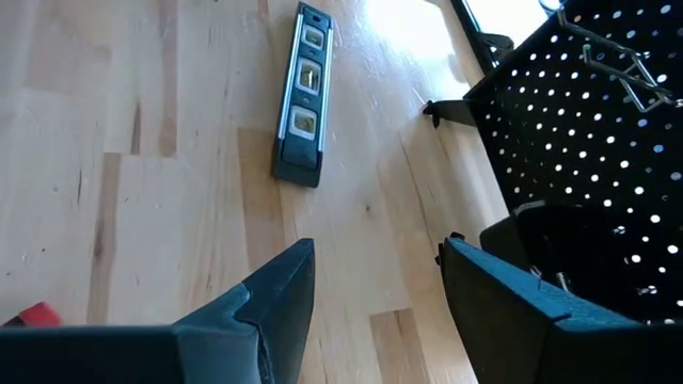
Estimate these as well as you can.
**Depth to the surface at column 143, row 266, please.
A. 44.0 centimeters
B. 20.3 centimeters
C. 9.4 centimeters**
B. 20.3 centimeters

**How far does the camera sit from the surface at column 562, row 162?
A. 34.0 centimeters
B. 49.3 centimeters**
A. 34.0 centimeters

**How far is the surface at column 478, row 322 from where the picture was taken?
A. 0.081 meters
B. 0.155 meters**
A. 0.081 meters

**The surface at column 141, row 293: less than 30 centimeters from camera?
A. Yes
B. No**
A. Yes

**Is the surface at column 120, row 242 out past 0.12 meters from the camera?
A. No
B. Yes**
B. Yes

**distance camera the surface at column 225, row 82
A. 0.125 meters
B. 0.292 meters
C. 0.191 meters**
B. 0.292 meters

